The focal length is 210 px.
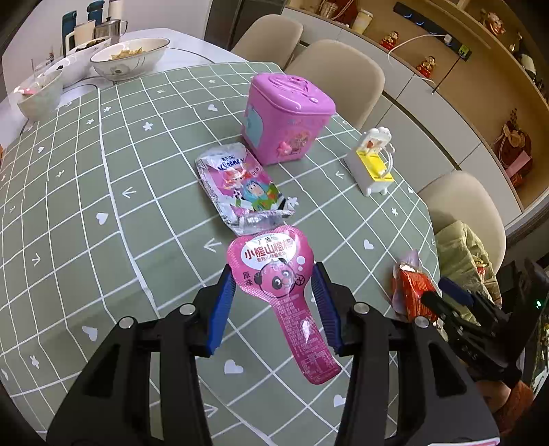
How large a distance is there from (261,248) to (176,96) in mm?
305

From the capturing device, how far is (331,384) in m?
0.143

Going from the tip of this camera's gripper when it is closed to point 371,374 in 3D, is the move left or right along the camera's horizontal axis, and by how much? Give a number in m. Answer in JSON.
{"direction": "right", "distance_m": 0.029}

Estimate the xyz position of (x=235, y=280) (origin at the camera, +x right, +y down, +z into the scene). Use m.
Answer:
(-0.020, 0.034, 0.111)

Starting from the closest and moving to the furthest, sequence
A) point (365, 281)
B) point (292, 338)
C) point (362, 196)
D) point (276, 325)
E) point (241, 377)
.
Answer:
point (292, 338), point (241, 377), point (276, 325), point (365, 281), point (362, 196)

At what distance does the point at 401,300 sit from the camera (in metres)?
0.202

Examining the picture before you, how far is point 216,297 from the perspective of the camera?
0.085 meters

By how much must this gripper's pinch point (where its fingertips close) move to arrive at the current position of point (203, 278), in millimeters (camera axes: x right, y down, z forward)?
(-57, 15, 33)

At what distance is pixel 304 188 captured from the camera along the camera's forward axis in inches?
9.75

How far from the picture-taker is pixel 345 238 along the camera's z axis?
22.9 cm

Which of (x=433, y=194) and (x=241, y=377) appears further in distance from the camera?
(x=433, y=194)

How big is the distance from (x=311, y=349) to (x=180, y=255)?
5.01 inches

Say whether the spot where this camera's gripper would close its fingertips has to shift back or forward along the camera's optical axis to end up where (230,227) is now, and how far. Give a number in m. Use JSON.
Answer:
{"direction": "forward", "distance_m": 0.047}

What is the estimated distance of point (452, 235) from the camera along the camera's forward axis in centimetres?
29.1

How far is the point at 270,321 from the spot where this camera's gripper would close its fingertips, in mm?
61

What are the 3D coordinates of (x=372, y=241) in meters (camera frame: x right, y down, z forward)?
(0.124, 0.029, 0.241)

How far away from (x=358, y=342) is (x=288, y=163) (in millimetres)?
230

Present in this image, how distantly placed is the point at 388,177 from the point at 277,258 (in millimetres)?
250

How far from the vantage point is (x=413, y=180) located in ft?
2.842

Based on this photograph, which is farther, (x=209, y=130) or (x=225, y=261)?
(x=209, y=130)

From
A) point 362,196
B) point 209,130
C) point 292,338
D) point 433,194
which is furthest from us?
point 433,194

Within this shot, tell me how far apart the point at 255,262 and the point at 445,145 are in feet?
3.328

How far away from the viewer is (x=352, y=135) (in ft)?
1.186

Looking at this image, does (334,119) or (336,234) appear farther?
(334,119)

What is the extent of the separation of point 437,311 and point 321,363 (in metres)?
0.157

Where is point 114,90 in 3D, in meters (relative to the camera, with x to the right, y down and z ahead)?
(-0.289, -0.234, 0.247)

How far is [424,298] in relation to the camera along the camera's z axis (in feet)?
0.565
